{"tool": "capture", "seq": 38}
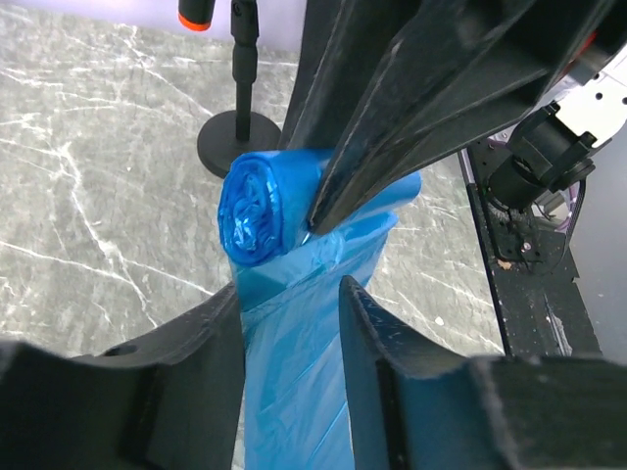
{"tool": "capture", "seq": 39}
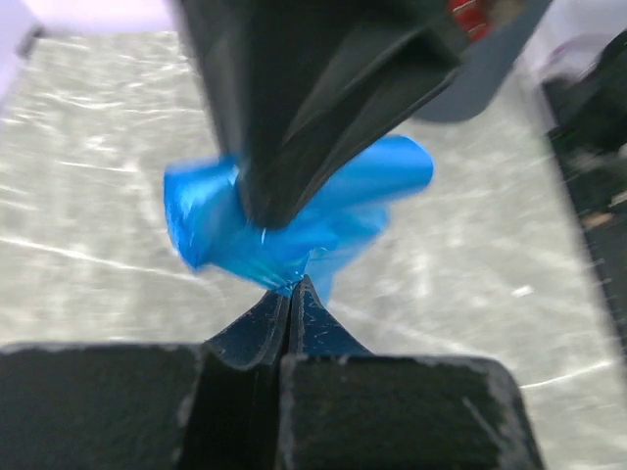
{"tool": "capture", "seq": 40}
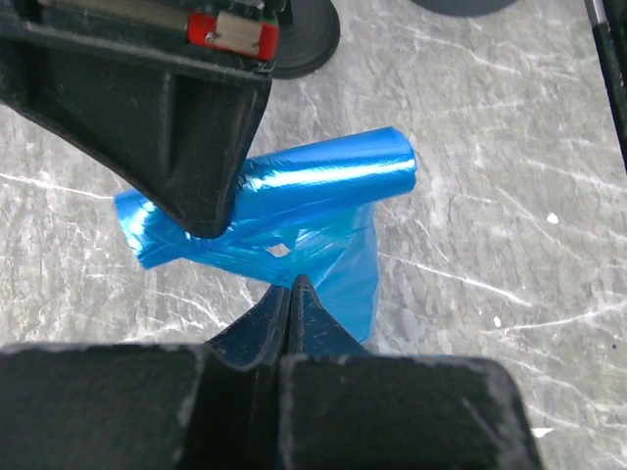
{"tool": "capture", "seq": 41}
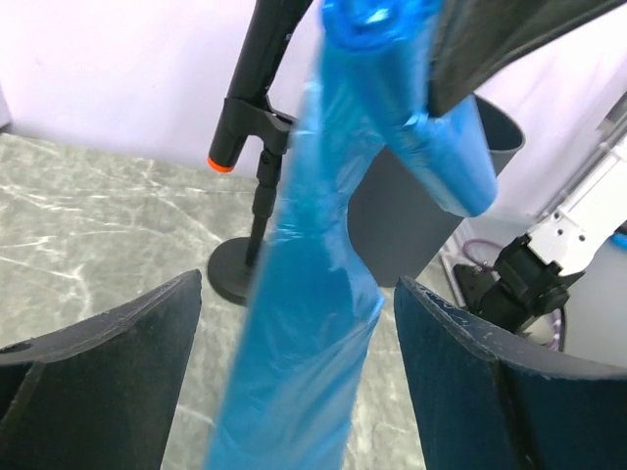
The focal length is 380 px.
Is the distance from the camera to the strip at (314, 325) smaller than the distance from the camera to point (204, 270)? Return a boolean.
true
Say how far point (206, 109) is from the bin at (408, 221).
0.376 m
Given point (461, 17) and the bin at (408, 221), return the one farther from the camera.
the bin at (408, 221)
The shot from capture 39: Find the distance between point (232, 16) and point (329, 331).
0.069 m
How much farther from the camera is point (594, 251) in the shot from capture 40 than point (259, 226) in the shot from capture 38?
0.228 m
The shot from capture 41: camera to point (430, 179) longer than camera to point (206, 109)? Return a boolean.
false
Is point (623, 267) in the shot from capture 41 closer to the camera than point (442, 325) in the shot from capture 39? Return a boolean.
false
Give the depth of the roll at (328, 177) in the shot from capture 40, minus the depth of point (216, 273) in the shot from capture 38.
-0.252 m
